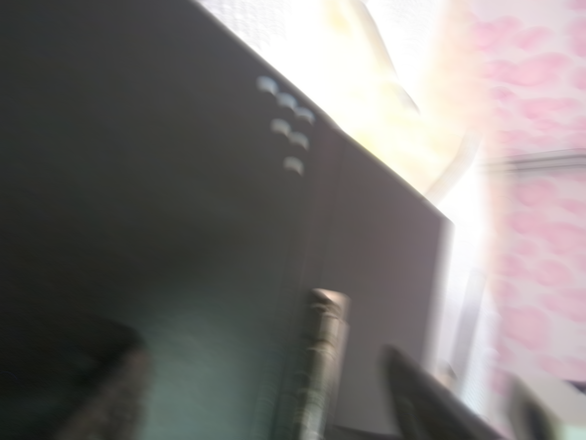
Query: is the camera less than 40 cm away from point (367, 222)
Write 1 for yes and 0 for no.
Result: 1
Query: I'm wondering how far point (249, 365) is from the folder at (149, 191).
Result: 9.7 cm.
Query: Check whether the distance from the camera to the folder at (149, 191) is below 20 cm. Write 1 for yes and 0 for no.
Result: 1
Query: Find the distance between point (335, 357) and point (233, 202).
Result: 11.9 cm.
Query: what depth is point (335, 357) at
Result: 16.7 cm.
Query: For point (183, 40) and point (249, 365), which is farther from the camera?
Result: Point (249, 365).
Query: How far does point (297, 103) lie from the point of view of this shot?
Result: 14.7 cm.
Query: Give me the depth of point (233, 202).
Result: 11.8 cm.
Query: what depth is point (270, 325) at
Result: 13.8 cm.
